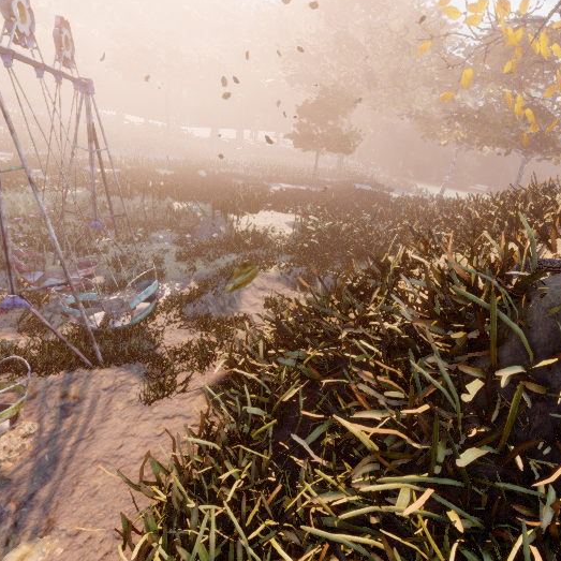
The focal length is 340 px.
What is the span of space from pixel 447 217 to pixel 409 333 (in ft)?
46.7

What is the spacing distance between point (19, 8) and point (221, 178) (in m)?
24.9

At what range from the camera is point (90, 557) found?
14.4ft

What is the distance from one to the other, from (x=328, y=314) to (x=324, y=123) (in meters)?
29.1

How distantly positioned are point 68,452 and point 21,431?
3.76ft

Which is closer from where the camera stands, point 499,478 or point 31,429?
point 499,478

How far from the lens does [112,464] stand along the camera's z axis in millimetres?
5643

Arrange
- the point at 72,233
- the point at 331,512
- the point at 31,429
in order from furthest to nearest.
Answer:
the point at 72,233 > the point at 31,429 > the point at 331,512

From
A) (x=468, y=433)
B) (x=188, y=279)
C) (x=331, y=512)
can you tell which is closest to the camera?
(x=468, y=433)

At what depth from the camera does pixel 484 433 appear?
11.8 ft

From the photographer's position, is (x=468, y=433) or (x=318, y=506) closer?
(x=468, y=433)

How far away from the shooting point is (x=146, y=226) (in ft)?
57.4

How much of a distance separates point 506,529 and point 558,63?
39.5 m

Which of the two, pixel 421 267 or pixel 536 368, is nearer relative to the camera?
pixel 536 368

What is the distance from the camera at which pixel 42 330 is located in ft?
28.7

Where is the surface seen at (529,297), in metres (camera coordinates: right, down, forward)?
(2.68, 0.18, 3.82)

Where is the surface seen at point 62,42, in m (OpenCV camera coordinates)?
(-5.39, -5.90, 8.08)

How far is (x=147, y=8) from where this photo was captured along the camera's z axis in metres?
46.8

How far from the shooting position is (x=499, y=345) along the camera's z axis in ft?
12.8

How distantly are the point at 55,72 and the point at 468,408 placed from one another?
10.5 metres

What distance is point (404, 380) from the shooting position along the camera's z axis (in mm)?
4817

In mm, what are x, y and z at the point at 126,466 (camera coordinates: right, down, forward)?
(-2537, 3021, 5625)

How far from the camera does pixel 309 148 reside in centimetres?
3531
